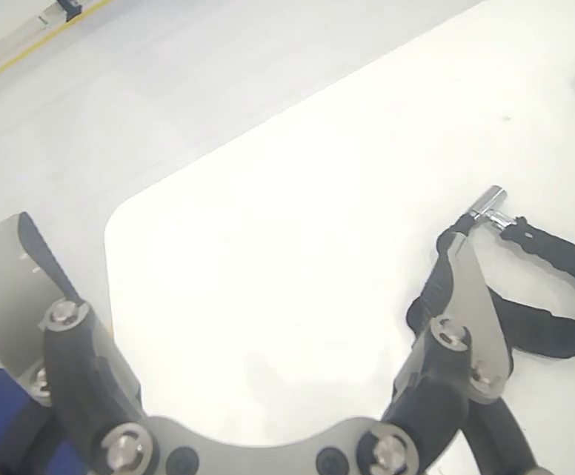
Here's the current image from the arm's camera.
**Question:** How much distance separates the camera from the spot at pixel (417, 108)? Spell it out.
**Answer:** forty-three centimetres

**Question:** What's the camera's distance to the spot at pixel (503, 2)? Spell it out.
**Answer:** forty-six centimetres

**Question:** closer to camera: the spot at pixel (469, 458) or the spot at pixel (97, 58)?
**Answer:** the spot at pixel (469, 458)

**Question:** Tell me how far into the scene the spot at pixel (202, 326) sits, measured from the camera. Spell it out.
**Answer:** forty centimetres

**Question:** Of the two, the spot at pixel (155, 7) and the spot at pixel (166, 347), which one is farther back?
**Answer:** the spot at pixel (155, 7)

